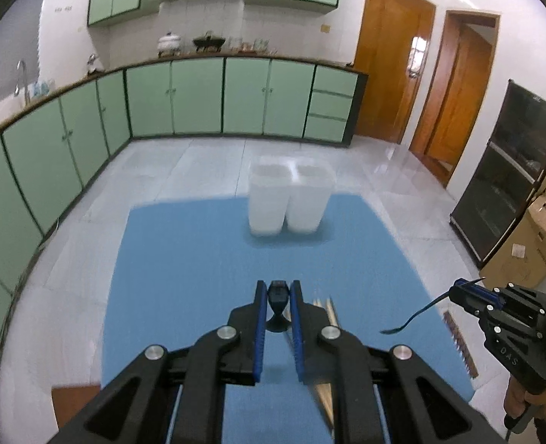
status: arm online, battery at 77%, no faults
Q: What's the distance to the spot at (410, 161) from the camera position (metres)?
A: 2.24
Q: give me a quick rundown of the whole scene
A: Two black robot grippers are working over a blue surface, with a white two-part container standing on it. Dark and light-coloured utensils are near the grippers. Behind are pale green cabinets, a tiled floor and brown doors.
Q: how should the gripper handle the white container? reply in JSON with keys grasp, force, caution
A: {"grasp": "pinch one outer wall from above", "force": "light to moderate", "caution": "keep it upright and avoid knocking it over"}
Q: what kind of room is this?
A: a kitchen
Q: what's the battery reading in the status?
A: The battery is at 77%.
